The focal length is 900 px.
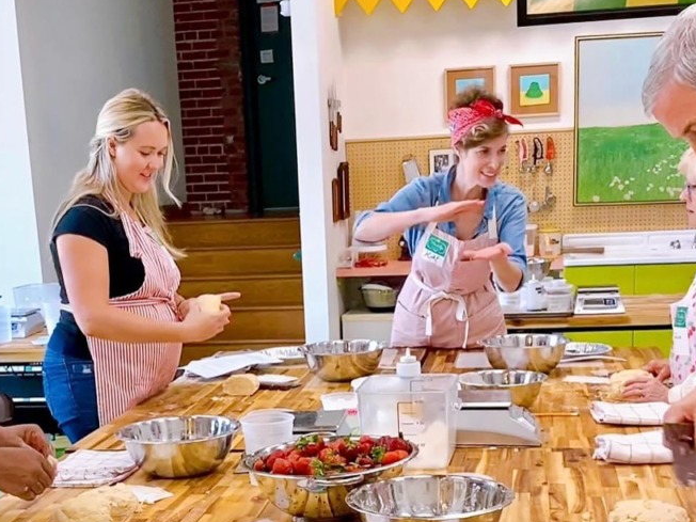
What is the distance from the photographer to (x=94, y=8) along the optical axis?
6.56 m

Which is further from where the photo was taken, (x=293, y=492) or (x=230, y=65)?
(x=230, y=65)

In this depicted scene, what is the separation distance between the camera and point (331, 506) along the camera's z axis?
167 cm

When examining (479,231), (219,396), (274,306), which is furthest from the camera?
(274,306)

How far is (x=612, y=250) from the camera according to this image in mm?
6055

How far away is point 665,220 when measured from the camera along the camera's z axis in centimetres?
612

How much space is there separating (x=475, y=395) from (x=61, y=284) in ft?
4.43

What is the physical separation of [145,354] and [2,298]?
315 centimetres

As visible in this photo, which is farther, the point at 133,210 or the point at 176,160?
the point at 176,160

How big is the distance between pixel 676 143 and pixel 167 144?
4.14 m

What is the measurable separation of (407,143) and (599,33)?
4.78ft

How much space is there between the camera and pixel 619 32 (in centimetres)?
604

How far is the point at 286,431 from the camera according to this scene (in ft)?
6.73

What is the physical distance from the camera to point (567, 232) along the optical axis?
20.4ft

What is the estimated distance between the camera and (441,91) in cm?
623

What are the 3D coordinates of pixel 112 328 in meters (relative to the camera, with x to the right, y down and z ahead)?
(-0.69, 0.20, 2.60)

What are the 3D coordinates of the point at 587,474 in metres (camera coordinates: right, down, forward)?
(0.52, 0.46, 1.94)

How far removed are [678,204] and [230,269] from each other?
3.19m

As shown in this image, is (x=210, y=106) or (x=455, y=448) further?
(x=210, y=106)

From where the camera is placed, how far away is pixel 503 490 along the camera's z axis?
1584 millimetres

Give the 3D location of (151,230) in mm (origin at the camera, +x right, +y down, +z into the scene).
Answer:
(-645, -101, 2930)

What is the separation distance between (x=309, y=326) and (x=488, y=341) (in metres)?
2.44

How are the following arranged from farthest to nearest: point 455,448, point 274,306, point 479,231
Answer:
point 274,306
point 479,231
point 455,448
